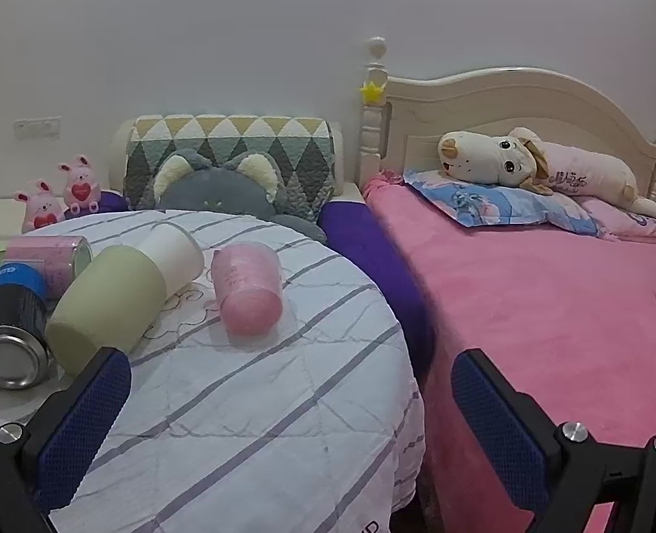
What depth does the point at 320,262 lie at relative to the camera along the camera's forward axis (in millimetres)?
457

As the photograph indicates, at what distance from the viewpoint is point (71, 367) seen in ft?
0.776

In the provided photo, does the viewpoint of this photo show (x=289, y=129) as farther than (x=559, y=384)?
Yes

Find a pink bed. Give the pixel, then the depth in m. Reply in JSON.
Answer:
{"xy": [577, 315], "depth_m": 0.656}

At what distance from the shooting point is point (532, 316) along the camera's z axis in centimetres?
65.2

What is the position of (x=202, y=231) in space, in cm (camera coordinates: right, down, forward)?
(-17.2, -4.7, 50.9)

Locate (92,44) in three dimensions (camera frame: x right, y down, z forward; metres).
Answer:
(-0.815, -0.780, 1.002)

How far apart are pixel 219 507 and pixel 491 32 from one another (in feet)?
5.001

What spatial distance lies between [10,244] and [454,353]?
0.645 metres

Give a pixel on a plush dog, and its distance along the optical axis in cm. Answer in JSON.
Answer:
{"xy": [533, 165], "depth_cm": 113.2}

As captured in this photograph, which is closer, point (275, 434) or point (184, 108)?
point (275, 434)

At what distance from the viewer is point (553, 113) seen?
125.3cm

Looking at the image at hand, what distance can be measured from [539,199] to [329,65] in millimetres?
815

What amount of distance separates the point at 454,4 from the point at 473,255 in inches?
36.17

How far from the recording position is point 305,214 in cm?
111.9

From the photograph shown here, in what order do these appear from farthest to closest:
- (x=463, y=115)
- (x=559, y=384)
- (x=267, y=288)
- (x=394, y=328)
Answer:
(x=463, y=115) > (x=559, y=384) > (x=394, y=328) > (x=267, y=288)

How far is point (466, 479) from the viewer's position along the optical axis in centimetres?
50.6

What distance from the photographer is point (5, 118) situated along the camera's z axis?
3.478 ft

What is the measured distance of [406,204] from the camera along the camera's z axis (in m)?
1.136
